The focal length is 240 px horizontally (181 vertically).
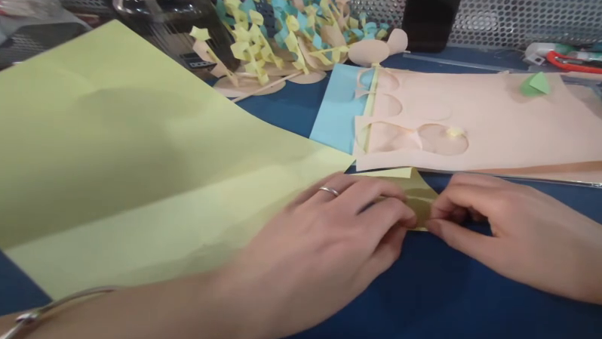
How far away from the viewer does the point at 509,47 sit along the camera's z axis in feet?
0.953

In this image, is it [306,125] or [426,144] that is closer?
[426,144]

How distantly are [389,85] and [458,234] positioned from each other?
24.5cm

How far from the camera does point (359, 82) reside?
11.46 inches

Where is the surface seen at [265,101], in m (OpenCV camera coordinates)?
(-0.042, -0.111, 0.306)

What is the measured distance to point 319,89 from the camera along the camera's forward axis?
306 mm

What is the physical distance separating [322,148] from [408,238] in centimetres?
13.2

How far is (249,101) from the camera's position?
311 mm

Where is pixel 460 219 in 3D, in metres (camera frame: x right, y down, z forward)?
(0.124, 0.054, 0.169)

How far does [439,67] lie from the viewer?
0.289m

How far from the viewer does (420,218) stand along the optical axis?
0.177 meters

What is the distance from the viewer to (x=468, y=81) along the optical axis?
264mm

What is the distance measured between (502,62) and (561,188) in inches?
11.04

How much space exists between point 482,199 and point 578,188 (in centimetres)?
14.0

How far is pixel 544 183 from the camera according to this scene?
0.558 feet

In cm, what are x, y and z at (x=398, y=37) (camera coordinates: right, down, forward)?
(13.6, -25.6, 29.5)

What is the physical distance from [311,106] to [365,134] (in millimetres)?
90

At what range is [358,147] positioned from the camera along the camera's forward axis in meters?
0.232

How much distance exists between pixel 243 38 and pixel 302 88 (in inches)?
3.70
